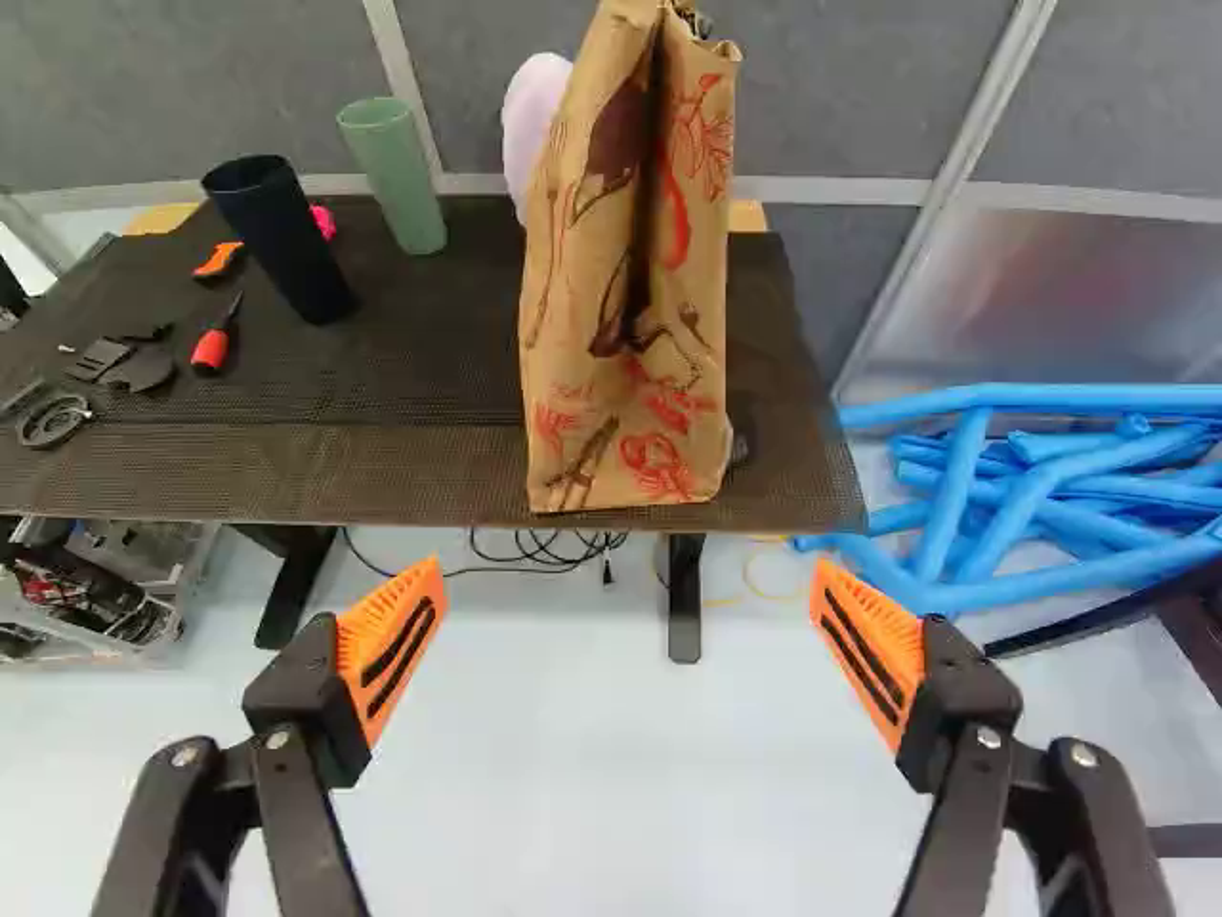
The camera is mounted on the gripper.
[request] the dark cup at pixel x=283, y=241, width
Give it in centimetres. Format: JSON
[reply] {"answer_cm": 8.0}
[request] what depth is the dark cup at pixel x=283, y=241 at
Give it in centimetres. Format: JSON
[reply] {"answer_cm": 49.0}
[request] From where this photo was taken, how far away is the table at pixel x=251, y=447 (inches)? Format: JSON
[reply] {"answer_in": 18.5}
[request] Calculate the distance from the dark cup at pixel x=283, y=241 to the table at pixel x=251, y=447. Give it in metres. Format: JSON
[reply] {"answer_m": 0.230}
